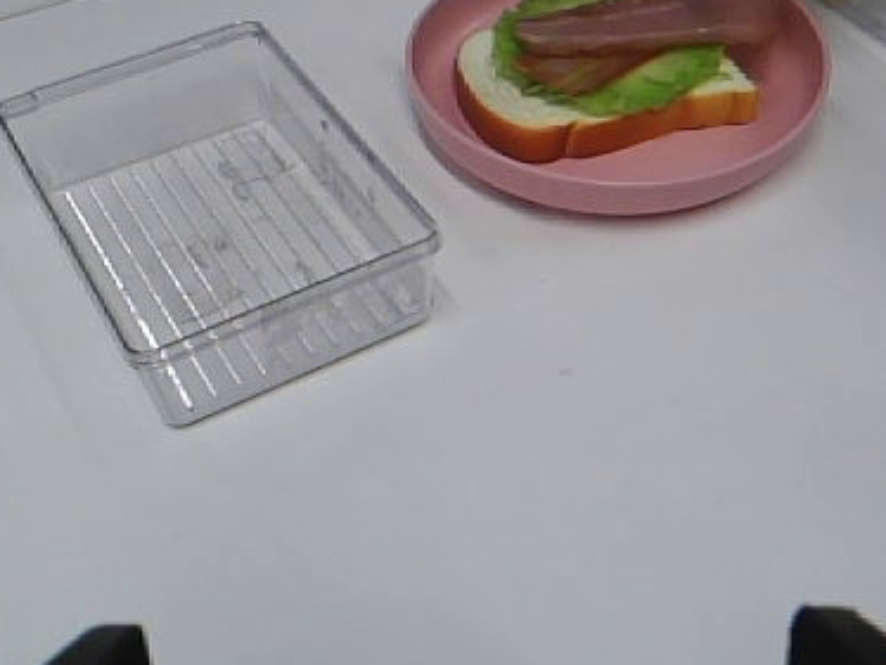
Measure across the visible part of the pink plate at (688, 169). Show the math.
Physical size ≈ 20.5 cm
Edge pixels: (411, 78), (827, 78)
Apparent size = 827 − 411 = 416 px
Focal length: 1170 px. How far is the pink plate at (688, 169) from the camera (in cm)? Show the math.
Depth = focal length × physical size / apparent size = 1170 × 20.5 / 416 = 57.7 cm
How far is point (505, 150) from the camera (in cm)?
57.2
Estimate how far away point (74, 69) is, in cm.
63.9
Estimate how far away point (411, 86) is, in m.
0.579
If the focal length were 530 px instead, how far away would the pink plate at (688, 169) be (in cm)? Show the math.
Depth = focal length × physical size / apparent size = 530 × 20.5 / 416 = 26.1 cm
